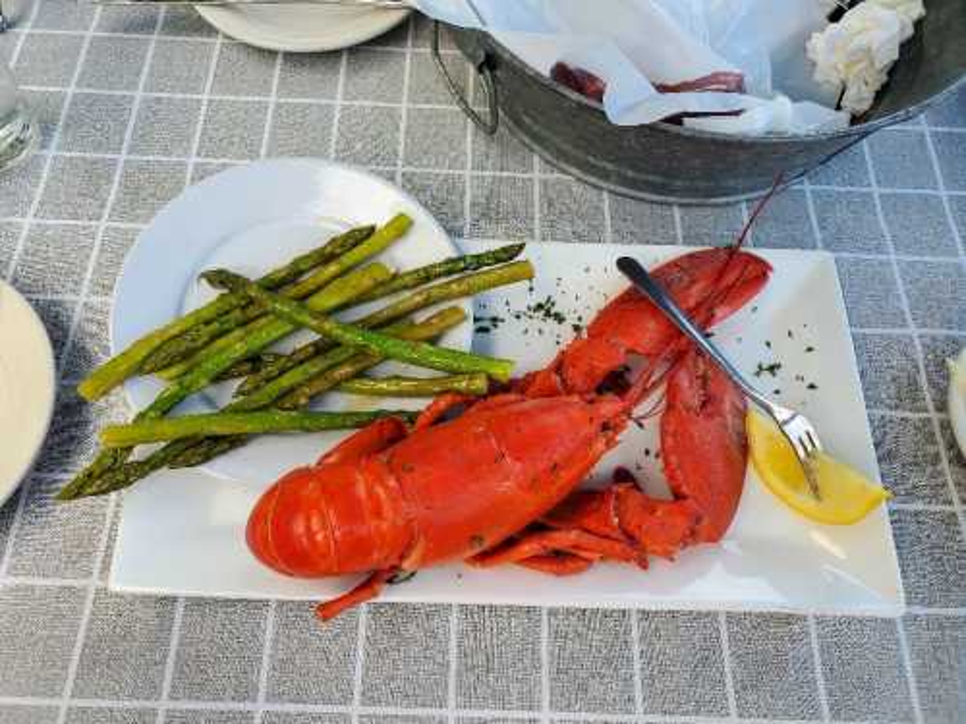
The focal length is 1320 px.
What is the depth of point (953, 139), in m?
0.797
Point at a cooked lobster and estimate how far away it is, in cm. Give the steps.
Location: (534, 458)
Opposite edges: (267, 562), (769, 273)
Size in the image = sqrt((769 - 267)^2 + (562 - 273)^2) = 579 px
Physical size ≈ 27.4 cm
Depth = focal length * physical size / size in the image = 1320 * 27.4 / 579 = 62.5 cm
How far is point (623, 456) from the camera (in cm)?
66.1
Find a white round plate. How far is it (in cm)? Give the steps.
Location: (250, 248)
Opposite edges: (126, 387), (381, 178)
Size in the image = sqrt((381 - 126)^2 + (387 - 178)^2) = 330 px
Physical size ≈ 17.2 cm
Depth = focal length * physical size / size in the image = 1320 * 17.2 / 330 = 68.8 cm
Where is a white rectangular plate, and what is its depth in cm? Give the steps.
Location: (702, 578)
Opposite edges: (116, 549), (864, 433)
Size in the image = sqrt((864 - 116)^2 + (549 - 433)^2) = 757 px
Physical size ≈ 36.1 cm
Depth = focal length * physical size / size in the image = 1320 * 36.1 / 757 = 62.9 cm
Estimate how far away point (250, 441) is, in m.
0.634
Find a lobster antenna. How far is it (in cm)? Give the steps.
Location: (700, 311)
Opposite edges: (632, 406), (783, 174)
Size in the image = sqrt((783 - 632)^2 + (406 - 174)^2) = 277 px
Physical size ≈ 13.6 cm
Depth = focal length * physical size / size in the image = 1320 * 13.6 / 277 = 64.8 cm
